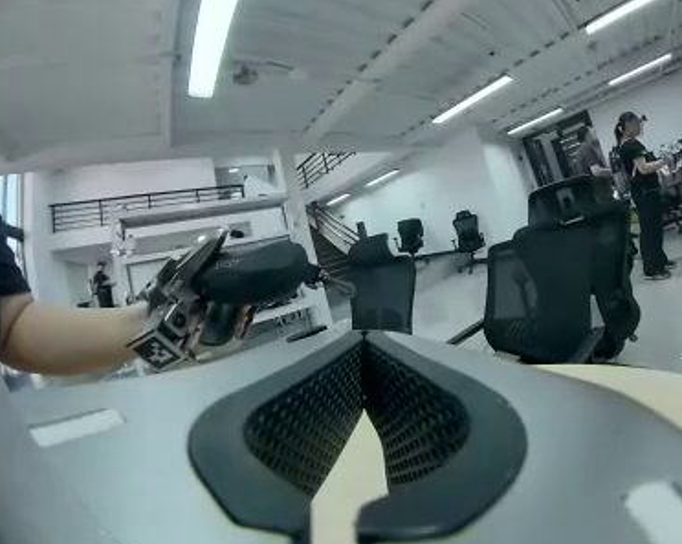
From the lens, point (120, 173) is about 21 ft away.
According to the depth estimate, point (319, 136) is 11 ft from the camera.
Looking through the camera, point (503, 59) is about 7 ft away.
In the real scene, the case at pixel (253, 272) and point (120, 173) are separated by 29 ft, point to point.
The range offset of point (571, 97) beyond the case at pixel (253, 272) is 10 ft.
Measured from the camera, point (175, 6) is 3 ft away.
